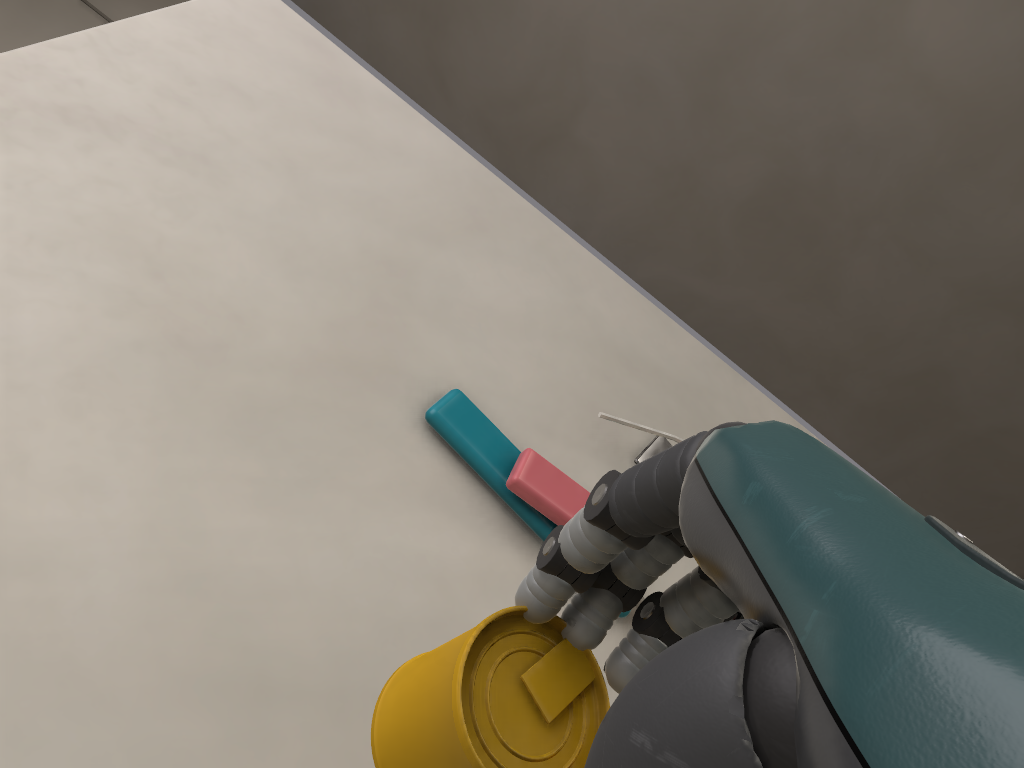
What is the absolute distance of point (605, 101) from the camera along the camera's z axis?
7.411 feet

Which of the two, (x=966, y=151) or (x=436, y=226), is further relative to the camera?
(x=966, y=151)

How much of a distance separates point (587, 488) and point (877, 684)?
2.351ft

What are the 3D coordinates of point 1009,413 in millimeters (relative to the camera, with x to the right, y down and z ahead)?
(1812, 107, 2443)

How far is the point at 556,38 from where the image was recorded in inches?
86.24

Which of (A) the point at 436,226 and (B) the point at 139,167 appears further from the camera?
(A) the point at 436,226

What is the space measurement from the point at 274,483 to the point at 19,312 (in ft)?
0.81

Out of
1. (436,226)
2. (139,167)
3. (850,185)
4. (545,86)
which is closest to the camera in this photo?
(139,167)

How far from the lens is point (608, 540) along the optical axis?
0.18m

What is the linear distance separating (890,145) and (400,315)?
1927 millimetres

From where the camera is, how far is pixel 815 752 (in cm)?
7.4

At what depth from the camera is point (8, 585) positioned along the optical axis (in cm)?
44.8

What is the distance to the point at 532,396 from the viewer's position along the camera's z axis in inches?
32.12

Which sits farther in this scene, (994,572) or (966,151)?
(966,151)

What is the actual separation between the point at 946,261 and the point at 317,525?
2.33 metres

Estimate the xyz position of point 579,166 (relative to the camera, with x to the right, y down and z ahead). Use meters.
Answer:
(0.244, -0.787, 2.429)

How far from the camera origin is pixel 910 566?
84 mm

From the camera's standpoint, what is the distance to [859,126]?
2.05m

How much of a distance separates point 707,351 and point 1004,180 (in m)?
1.57

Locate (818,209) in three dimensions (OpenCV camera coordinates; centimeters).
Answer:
(102.2, -58.2, 223.7)

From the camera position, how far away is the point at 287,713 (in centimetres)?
49.5

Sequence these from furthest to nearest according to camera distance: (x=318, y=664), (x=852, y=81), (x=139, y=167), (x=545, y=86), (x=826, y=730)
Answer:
1. (x=545, y=86)
2. (x=852, y=81)
3. (x=139, y=167)
4. (x=318, y=664)
5. (x=826, y=730)

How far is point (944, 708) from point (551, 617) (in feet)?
0.45
